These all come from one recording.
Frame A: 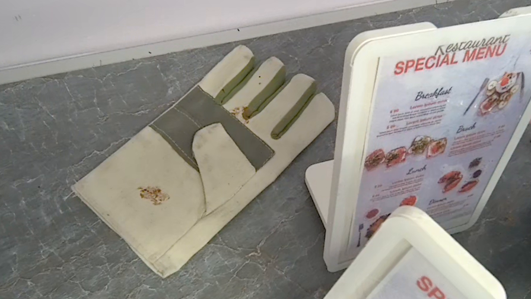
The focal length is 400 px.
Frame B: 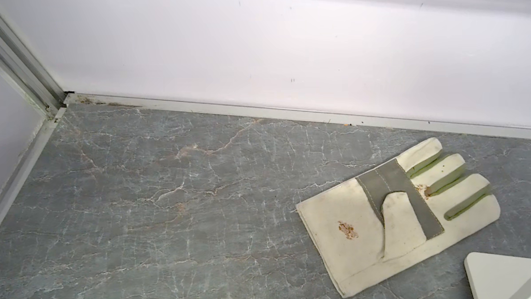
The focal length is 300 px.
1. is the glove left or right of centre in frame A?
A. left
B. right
A
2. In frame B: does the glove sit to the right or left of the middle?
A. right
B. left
A
